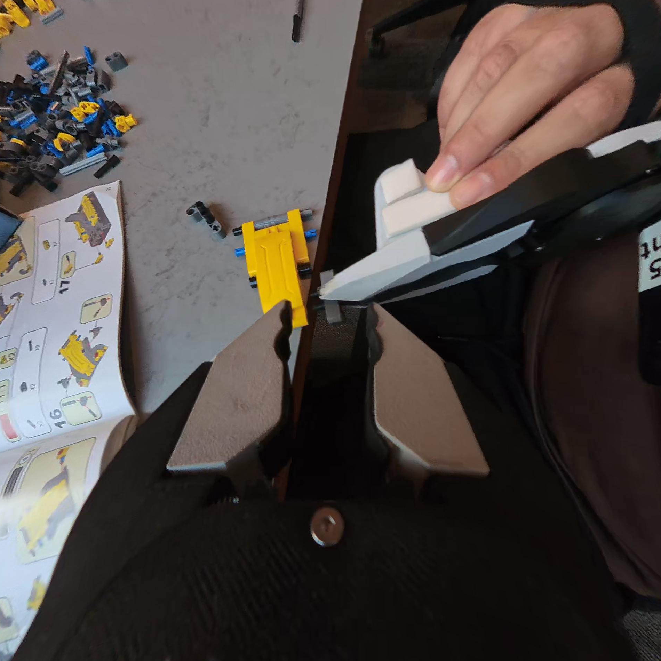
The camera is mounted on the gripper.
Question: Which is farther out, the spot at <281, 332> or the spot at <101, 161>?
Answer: The spot at <101, 161>.

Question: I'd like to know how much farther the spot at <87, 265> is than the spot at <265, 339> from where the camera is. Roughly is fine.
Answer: 10cm.

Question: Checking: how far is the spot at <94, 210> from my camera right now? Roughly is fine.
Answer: 21cm.

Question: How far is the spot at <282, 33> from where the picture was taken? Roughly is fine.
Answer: 24cm.

